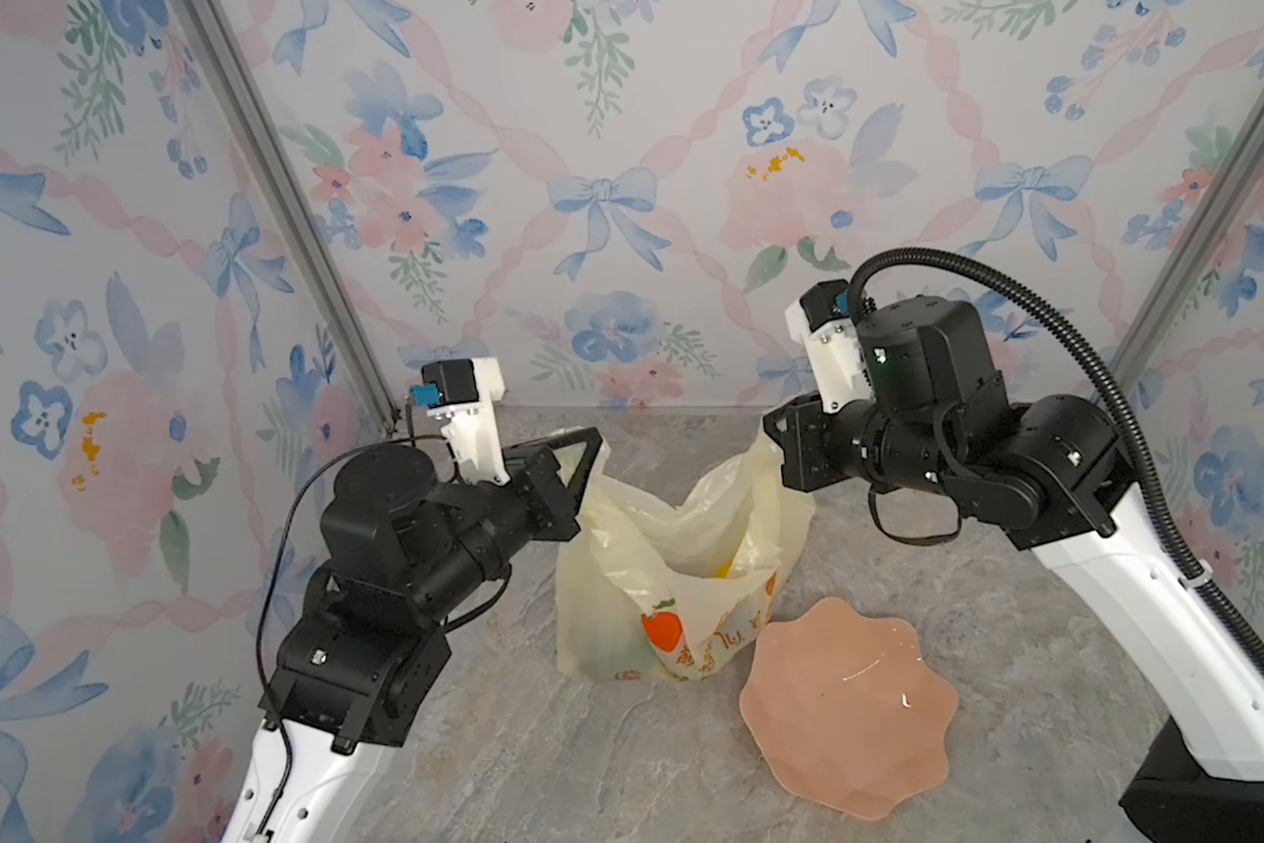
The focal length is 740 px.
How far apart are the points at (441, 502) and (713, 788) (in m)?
0.558
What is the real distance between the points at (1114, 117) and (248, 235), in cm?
107.6
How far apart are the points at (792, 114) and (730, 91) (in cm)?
8.2
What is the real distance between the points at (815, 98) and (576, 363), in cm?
53.6
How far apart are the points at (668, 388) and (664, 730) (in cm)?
58.5
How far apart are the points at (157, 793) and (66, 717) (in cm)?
16.1
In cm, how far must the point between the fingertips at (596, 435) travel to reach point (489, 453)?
10.9
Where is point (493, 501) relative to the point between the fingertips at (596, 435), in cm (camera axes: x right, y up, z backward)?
-5.9, -5.3, 9.0
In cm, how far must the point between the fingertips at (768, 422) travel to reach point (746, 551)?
16.3
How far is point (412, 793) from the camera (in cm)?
85.0
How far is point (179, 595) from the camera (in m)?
0.772
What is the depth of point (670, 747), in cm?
88.9
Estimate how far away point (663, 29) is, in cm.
84.8
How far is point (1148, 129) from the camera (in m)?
0.932
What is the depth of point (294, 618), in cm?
100.9
